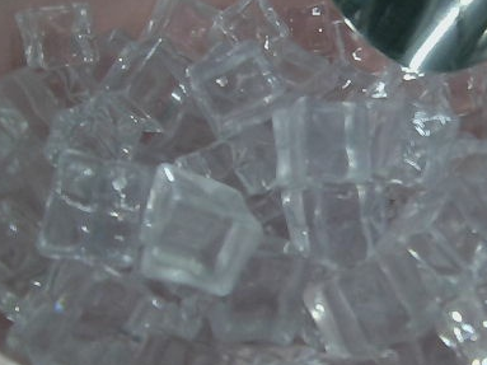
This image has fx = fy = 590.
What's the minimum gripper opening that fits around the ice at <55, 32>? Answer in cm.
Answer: About 2.0 centimeters.
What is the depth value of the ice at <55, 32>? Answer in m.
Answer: Somewhere near 0.178 meters.
